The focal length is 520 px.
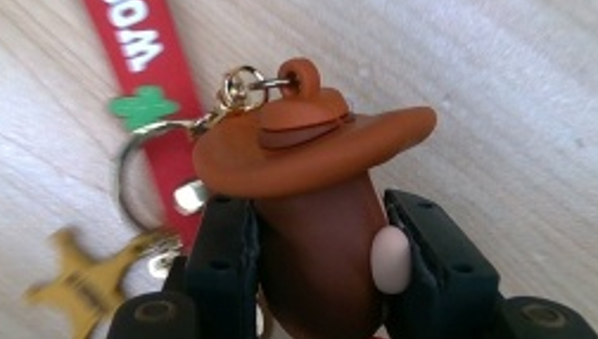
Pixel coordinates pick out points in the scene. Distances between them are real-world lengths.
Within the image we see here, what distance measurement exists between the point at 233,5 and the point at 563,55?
0.08 m

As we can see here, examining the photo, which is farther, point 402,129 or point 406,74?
point 406,74

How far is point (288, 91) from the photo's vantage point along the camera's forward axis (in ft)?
0.30

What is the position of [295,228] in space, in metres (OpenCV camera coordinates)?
(-0.001, 0.010, 0.084)

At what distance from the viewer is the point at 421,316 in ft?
0.25

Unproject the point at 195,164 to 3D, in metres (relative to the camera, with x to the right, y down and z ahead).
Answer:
(-0.018, -0.001, 0.088)

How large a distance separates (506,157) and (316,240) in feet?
0.20

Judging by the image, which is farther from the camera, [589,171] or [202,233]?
[589,171]

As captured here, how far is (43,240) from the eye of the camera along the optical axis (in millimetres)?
119

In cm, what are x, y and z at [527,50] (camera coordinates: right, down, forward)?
(5.2, -2.7, 12.2)

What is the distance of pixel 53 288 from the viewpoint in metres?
0.12

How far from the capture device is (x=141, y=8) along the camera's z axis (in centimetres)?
11.3

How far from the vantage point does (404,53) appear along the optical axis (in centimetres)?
12.1

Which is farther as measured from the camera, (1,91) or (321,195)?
(1,91)

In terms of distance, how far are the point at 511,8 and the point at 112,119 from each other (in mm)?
94

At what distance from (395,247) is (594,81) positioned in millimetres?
73

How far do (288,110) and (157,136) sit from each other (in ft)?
0.14

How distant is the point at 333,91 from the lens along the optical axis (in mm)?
88

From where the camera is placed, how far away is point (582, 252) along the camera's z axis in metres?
0.12

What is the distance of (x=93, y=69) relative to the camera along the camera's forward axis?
4.66 inches

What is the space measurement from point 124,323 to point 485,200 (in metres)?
0.09
